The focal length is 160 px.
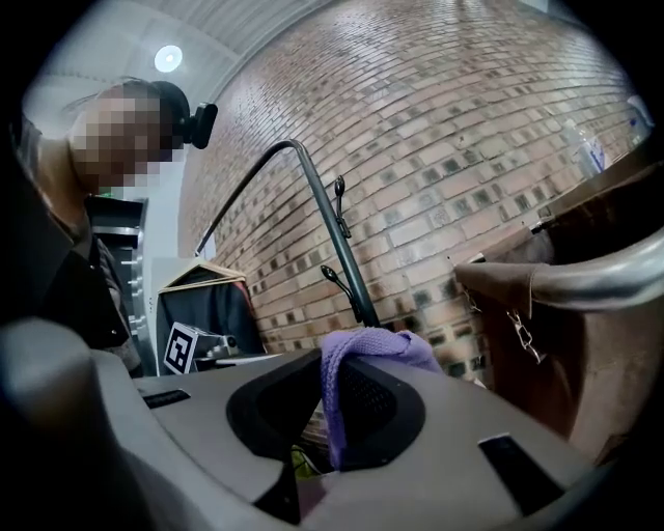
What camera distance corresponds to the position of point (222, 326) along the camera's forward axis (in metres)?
0.620

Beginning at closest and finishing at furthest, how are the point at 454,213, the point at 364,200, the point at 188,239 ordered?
the point at 454,213, the point at 364,200, the point at 188,239

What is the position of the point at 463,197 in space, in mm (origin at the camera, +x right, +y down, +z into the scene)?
(359, -187, 339)

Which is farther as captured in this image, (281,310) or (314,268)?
(281,310)

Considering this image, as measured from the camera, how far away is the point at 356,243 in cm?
49.0

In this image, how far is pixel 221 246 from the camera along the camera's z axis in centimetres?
94.4

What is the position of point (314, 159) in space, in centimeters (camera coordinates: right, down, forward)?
(-7.2, -43.6, 57.1)

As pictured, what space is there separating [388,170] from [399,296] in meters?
0.389

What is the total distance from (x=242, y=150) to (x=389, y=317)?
133.5 centimetres

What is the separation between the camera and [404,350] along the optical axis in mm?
90

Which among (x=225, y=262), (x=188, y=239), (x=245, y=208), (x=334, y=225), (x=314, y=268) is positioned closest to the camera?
(x=334, y=225)

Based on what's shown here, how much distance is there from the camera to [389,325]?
44.0 cm

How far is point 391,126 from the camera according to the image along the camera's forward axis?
0.421 metres

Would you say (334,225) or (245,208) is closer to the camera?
(334,225)

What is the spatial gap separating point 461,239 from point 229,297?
955mm

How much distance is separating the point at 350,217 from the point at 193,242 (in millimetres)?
1703

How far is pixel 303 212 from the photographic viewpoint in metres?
0.596

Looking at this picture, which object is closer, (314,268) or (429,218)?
(429,218)

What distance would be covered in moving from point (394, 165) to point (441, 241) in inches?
10.76

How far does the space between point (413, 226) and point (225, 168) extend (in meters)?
1.390

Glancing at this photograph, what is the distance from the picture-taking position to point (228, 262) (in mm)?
887

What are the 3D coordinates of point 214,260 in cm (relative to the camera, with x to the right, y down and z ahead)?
(-87.5, -3.3, 100.4)

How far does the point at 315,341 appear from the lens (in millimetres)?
568
